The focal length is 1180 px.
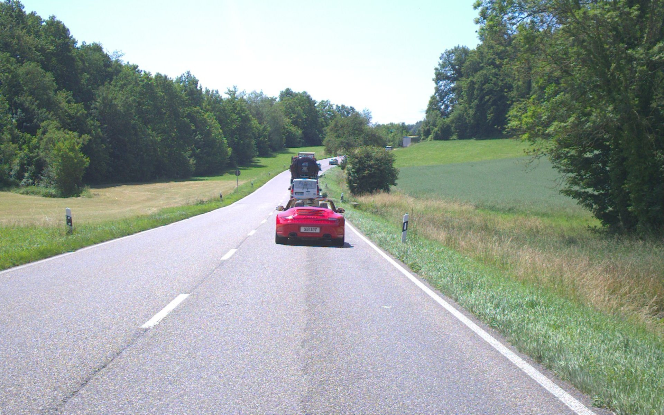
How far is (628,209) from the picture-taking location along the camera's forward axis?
62.4m

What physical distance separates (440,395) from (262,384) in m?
1.37

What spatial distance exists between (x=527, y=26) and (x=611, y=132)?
7627mm

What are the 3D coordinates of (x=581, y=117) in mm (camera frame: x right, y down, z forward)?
(13168, -4478, 62019)

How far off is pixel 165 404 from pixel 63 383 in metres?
1.10

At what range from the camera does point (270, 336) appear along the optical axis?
39.9 ft

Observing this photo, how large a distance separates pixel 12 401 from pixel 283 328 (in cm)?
495

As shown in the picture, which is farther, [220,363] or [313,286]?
[313,286]

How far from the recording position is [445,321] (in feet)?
47.0

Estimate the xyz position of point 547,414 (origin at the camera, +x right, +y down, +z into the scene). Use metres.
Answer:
(1.53, 1.46, 8.29)

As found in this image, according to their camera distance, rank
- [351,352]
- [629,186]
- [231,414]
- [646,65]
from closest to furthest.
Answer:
[231,414]
[351,352]
[646,65]
[629,186]

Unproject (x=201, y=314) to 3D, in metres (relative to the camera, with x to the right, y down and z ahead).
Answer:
(-1.53, 1.32, 14.17)

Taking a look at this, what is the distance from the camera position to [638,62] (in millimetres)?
61098

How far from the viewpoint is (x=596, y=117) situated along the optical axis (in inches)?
2529

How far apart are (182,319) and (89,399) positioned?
17.2 feet

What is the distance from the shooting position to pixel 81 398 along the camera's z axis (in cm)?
847

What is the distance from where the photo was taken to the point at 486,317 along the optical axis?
47.7ft

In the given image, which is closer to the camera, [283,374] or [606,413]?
[606,413]

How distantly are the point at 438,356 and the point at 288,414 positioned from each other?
3.17 metres

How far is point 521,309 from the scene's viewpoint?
46.3 feet

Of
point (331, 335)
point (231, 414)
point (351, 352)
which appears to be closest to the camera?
point (231, 414)

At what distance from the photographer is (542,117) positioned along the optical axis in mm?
60283
